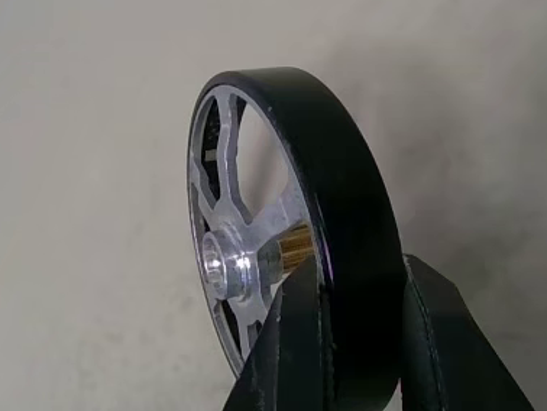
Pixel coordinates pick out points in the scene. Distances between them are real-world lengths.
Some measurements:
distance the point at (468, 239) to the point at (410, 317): 49 mm
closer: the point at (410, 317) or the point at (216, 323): the point at (410, 317)
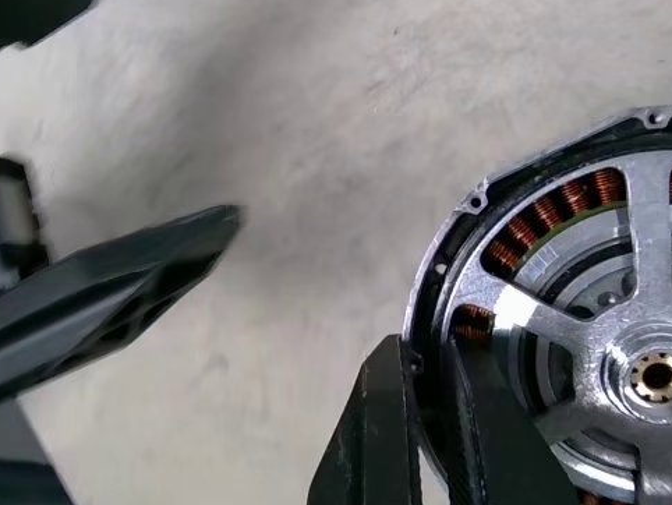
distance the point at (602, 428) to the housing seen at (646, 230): 33 mm
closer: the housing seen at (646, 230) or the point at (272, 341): the housing seen at (646, 230)
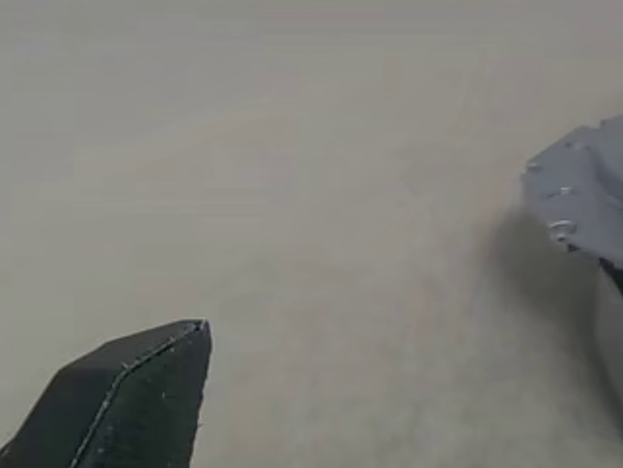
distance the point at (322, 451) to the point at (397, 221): 89 mm
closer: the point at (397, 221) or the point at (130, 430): the point at (130, 430)
